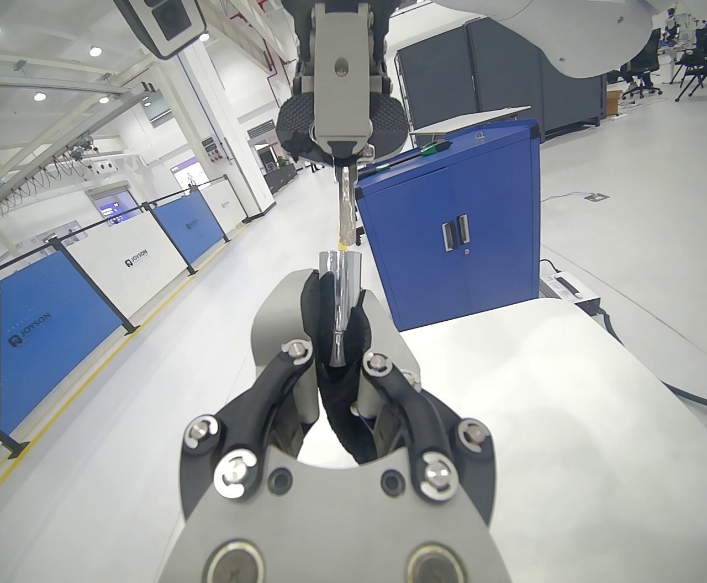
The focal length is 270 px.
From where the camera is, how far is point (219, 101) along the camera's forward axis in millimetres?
4795

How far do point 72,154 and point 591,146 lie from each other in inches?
307.91

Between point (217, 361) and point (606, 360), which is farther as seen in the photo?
point (217, 361)

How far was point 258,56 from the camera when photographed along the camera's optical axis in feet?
18.29

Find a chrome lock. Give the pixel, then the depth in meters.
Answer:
(341,301), 0.107 meters

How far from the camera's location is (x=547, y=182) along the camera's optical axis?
7.759 feet

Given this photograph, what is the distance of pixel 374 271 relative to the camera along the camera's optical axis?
6.803 ft

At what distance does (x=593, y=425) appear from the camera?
0.28 meters

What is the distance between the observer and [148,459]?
1.29 m

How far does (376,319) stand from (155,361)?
258.6 cm

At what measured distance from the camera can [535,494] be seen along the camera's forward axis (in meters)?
0.25

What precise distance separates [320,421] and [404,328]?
850 millimetres

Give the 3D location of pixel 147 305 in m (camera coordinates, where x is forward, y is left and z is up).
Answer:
(3.325, 2.456, -0.127)

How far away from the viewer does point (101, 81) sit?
4049 mm

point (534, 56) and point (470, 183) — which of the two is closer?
point (470, 183)

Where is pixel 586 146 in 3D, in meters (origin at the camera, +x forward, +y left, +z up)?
(2.748, -2.787, 1.683)

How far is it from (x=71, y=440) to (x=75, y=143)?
5.60 metres

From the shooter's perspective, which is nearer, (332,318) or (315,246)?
(332,318)

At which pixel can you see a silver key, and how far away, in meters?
(345, 212), 0.118 meters

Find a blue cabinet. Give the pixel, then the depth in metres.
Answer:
(452, 233), 0.965 metres
